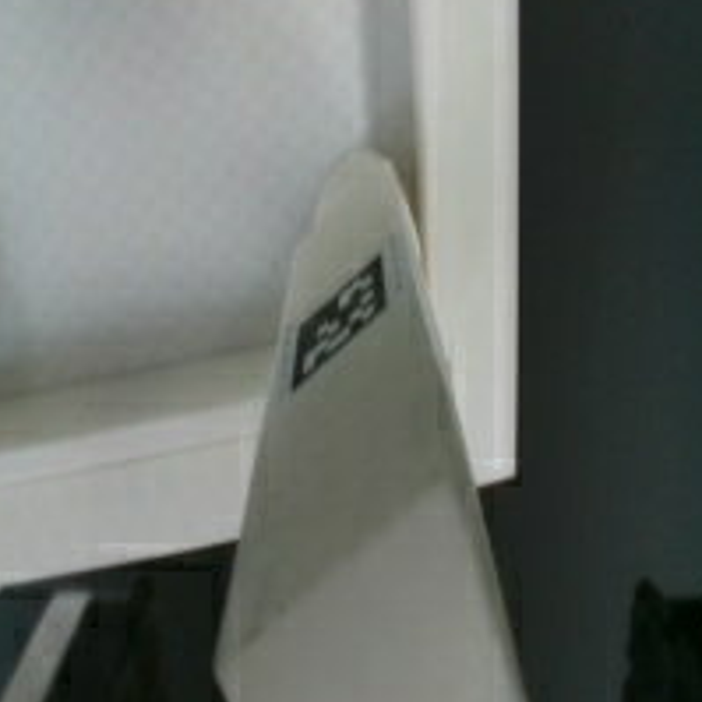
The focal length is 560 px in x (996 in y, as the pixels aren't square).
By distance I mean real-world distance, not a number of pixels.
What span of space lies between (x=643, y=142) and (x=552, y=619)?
0.11m

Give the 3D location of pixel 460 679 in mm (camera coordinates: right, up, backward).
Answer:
(13, -22, -66)

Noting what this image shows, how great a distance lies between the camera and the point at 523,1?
178 millimetres

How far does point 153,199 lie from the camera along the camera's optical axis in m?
0.19

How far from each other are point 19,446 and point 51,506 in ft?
0.05

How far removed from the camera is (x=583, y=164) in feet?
0.62

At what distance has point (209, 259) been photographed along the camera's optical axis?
0.19 metres

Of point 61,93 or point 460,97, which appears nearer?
point 460,97

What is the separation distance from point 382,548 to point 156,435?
0.13 metres

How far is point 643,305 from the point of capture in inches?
7.98

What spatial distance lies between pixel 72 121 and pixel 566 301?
17.2 cm

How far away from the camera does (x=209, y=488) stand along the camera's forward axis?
0.590 ft

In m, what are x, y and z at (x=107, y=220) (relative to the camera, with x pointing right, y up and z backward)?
(-0.081, 0.025, -0.188)

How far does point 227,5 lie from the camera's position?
0.575ft

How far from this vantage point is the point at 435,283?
0.17 meters

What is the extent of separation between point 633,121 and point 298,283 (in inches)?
4.87

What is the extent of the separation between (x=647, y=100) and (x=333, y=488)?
0.533 ft

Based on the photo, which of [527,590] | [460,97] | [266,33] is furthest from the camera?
[527,590]

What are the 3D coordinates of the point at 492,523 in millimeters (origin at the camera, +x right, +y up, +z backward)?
(56, -38, -220)

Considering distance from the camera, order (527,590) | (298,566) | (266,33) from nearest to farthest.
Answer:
(298,566), (266,33), (527,590)

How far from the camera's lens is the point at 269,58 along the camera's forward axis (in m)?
0.18

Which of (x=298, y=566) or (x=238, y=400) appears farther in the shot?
(x=238, y=400)

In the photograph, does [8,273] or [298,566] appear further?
[8,273]
